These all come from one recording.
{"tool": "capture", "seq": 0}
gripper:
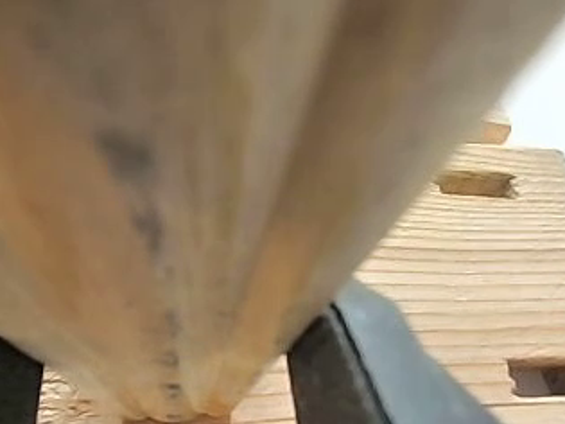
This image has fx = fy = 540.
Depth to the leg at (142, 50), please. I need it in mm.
about 40 millimeters
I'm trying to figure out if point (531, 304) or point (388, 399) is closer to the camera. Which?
point (388, 399)
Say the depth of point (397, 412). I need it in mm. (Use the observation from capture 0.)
about 62 millimeters
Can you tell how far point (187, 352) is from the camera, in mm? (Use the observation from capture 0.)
about 75 millimeters
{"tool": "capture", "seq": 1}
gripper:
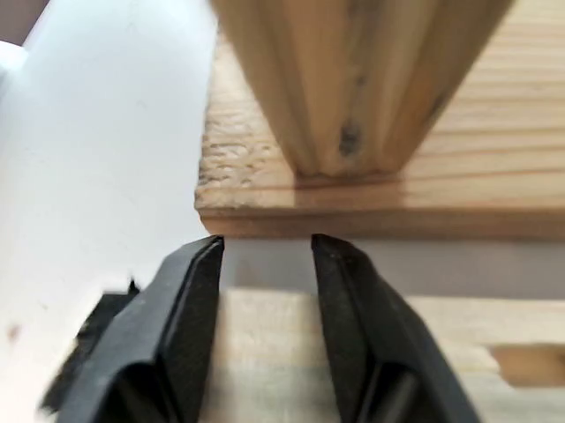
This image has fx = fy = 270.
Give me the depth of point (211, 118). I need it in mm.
about 114 millimeters
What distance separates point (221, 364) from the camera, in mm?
about 84 millimeters
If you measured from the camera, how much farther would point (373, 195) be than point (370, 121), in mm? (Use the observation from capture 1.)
about 26 millimeters
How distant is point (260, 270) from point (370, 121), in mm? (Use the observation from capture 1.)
about 69 millimeters
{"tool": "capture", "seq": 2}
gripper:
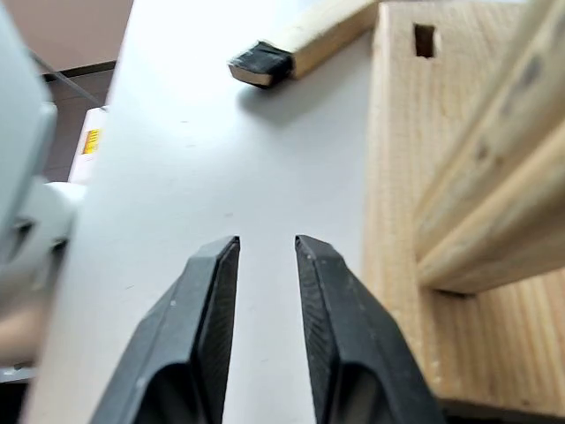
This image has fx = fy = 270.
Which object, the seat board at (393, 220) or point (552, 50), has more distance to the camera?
the seat board at (393, 220)
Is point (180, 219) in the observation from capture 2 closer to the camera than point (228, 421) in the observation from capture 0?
no
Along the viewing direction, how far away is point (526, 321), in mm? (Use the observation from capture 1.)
about 81 millimeters
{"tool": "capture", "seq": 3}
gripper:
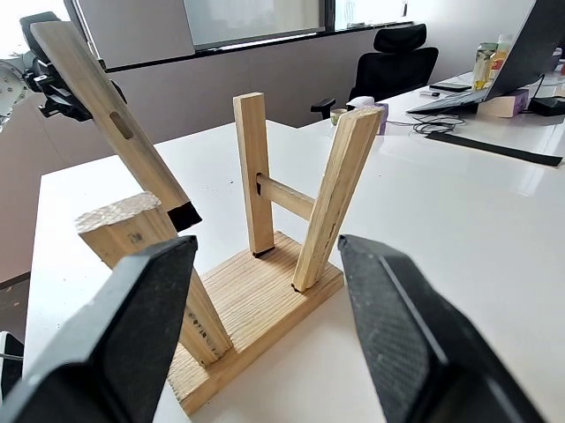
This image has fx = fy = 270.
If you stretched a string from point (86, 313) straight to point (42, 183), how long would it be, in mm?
about 894 millimeters
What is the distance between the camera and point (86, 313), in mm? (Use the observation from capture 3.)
about 61 millimeters
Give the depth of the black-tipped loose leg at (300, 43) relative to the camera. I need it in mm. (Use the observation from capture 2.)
about 193 millimeters
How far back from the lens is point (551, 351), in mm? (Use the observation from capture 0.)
about 179 millimeters
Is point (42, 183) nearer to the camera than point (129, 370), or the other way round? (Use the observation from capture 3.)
point (129, 370)
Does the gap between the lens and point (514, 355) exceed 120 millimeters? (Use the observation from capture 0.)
yes
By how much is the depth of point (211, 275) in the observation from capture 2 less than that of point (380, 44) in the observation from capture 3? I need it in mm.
1521 millimeters
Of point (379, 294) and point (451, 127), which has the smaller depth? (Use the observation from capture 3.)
point (379, 294)
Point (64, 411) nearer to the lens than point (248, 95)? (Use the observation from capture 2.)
yes
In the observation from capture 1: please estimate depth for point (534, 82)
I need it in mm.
about 103 millimeters
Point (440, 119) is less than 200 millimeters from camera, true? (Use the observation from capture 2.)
yes
